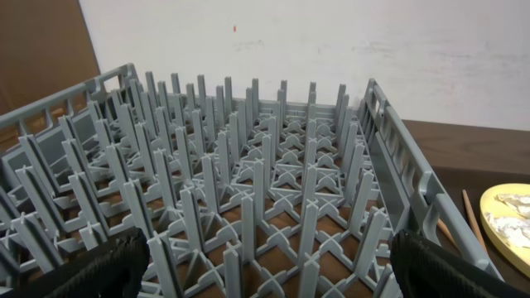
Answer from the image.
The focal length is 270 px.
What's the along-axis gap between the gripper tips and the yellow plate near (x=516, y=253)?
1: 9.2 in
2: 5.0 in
2
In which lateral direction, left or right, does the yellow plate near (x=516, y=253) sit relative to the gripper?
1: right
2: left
1
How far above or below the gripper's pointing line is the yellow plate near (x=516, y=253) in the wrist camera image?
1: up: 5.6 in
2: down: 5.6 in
2
